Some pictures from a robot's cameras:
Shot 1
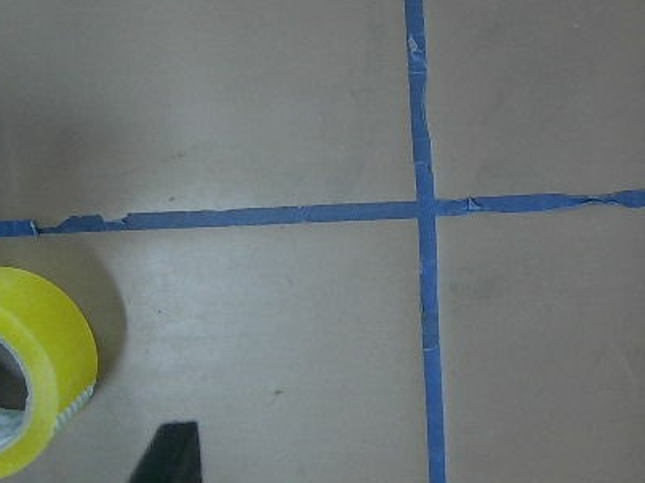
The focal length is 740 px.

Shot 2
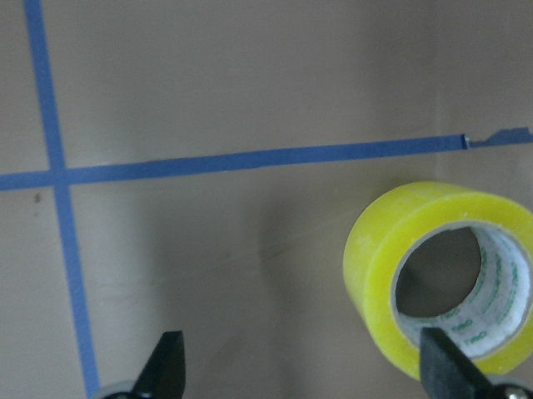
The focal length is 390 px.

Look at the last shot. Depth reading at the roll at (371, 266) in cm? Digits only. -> 20.4
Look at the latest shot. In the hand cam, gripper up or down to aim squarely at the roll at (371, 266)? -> up
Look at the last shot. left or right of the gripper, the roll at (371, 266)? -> right
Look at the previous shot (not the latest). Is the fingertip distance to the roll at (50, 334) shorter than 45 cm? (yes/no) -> Yes
